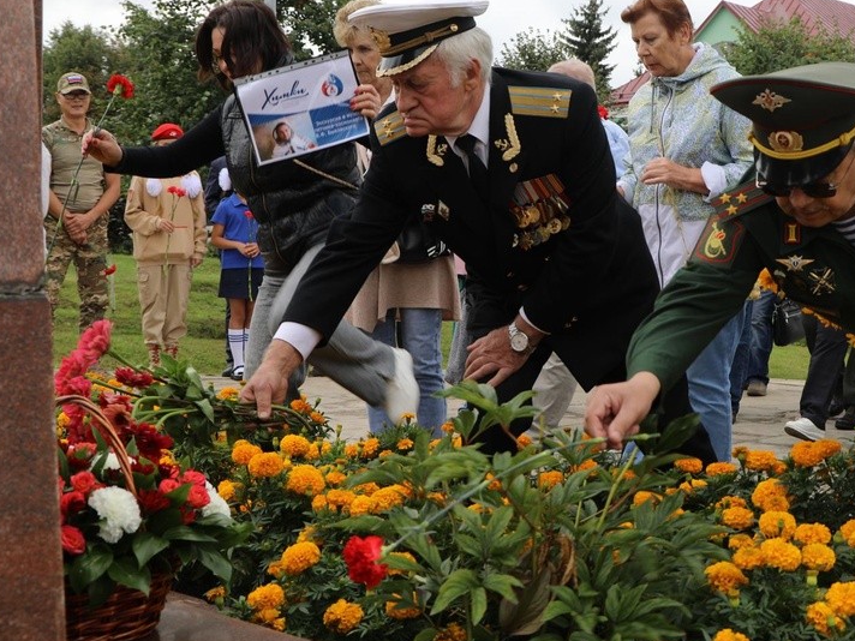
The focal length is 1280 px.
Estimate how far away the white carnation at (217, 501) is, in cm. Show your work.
Edges: (206, 482), (206, 518)
Actual size ≈ 8.1 cm
Apparent size = 518 - 482 = 36 px
Distance = focal length × actual size / apparent size = 1280 × 8.1 / 36 = 288.0 cm
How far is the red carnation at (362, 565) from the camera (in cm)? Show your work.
Edges: (367, 535), (367, 589)
Actual size ≈ 10.0 cm
Apparent size = 589 - 535 = 54 px
Distance = focal length × actual size / apparent size = 1280 × 10.0 / 54 = 237.0 cm
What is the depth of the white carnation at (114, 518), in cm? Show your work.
Edges: (97, 488), (116, 543)
Actual size ≈ 11.7 cm
Apparent size = √((116 - 97)² + (543 - 488)²) = 58 px
Distance = focal length × actual size / apparent size = 1280 × 11.7 / 58 = 258.2 cm
